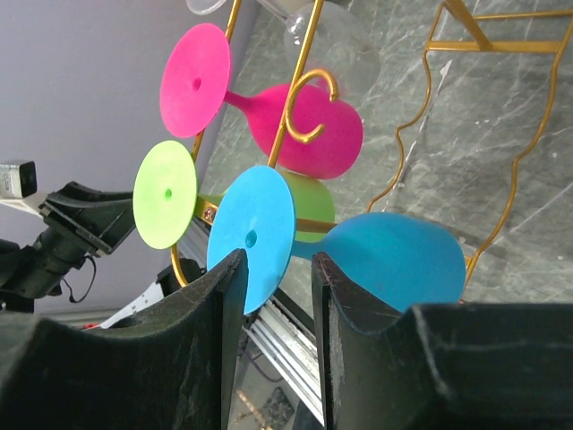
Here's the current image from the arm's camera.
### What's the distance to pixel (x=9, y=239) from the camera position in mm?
704 millimetres from the camera.

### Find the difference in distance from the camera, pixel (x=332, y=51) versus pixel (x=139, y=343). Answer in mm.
It's 243 millimetres farther away.

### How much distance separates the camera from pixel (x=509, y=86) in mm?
The camera is 408 millimetres from pixel (x=509, y=86).

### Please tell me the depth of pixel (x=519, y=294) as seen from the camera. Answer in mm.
The camera is 376 millimetres from pixel (x=519, y=294).

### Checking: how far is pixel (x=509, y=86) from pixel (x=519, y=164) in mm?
I'd say 95 millimetres.

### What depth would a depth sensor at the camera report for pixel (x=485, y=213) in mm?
Roughly 410 millimetres from the viewpoint.

